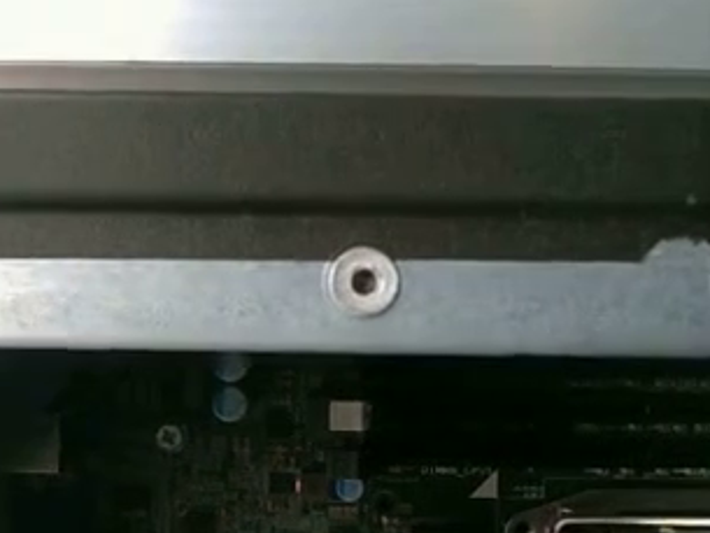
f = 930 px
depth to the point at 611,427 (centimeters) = 21.3
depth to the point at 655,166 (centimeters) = 6.4
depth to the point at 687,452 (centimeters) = 21.2
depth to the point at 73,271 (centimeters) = 6.7
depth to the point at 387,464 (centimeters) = 21.5
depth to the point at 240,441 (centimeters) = 21.7
